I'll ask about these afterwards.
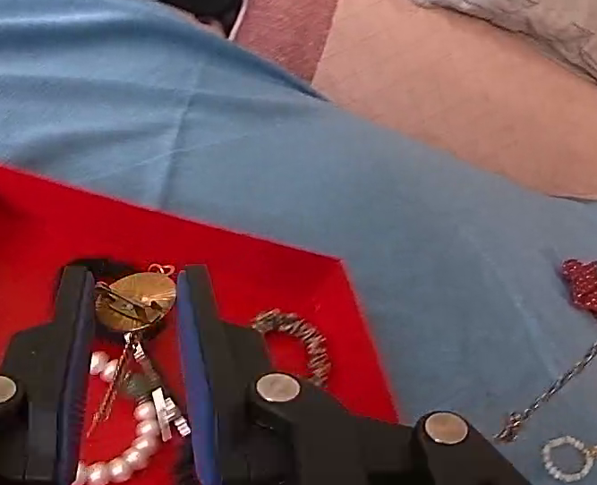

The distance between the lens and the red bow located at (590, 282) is 568 mm.
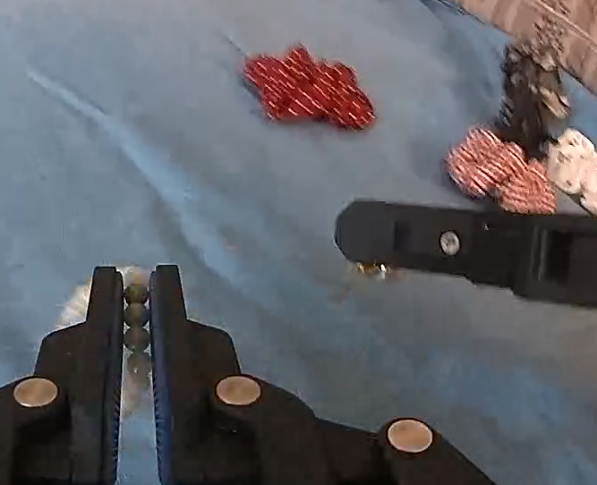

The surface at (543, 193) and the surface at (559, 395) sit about 157 mm from each other.
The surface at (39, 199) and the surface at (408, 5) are 589 mm apart.
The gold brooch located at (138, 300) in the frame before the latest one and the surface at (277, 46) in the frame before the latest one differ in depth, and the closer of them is the gold brooch located at (138, 300) in the frame before the latest one.
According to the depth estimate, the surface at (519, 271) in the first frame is 561 mm from the camera.
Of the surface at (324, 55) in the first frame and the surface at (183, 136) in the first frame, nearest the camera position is the surface at (183, 136) in the first frame.
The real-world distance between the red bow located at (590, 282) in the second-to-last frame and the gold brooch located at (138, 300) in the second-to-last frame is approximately 575 mm.
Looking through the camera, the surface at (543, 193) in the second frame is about 380 mm away.
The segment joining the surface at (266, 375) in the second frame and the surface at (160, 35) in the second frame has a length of 329 mm.
